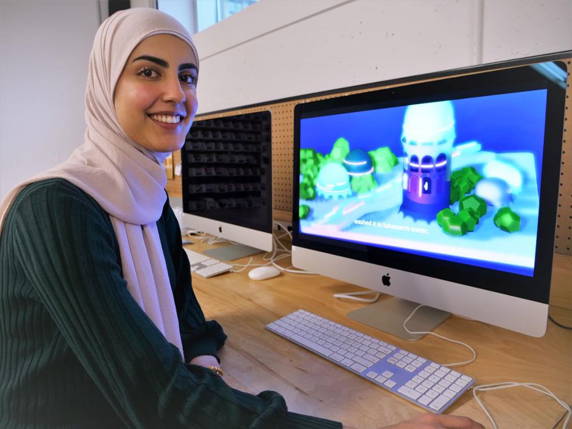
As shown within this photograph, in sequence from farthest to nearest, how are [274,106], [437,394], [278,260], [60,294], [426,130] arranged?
[274,106]
[278,260]
[426,130]
[437,394]
[60,294]

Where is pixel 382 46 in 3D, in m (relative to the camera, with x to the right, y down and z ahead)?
(0.34, -0.59, 1.26)

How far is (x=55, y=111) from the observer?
313 cm

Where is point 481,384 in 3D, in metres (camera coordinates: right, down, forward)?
(0.34, 0.30, 0.63)

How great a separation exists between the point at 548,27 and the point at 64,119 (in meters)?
3.47

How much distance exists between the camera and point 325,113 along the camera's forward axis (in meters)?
0.98

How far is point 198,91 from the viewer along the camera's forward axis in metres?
2.23

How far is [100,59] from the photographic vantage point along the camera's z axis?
2.40ft

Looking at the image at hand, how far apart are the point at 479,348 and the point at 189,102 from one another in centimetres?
81

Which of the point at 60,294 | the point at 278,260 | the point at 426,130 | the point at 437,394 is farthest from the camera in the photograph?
the point at 278,260

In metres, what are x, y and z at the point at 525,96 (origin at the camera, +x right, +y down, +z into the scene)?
(0.42, -0.21, 0.63)

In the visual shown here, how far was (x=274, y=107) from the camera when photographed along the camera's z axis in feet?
5.33

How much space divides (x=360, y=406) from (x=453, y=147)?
0.52 meters

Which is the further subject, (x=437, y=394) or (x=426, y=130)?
(x=426, y=130)

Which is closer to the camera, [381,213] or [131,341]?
[131,341]

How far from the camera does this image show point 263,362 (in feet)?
2.37

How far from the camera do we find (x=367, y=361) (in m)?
0.69

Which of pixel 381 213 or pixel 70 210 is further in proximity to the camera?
pixel 381 213

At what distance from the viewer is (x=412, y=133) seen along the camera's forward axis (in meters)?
0.79

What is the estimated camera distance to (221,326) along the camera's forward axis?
85cm

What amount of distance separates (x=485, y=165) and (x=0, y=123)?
362cm

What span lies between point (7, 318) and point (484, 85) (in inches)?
35.0

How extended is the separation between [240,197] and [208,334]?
632mm
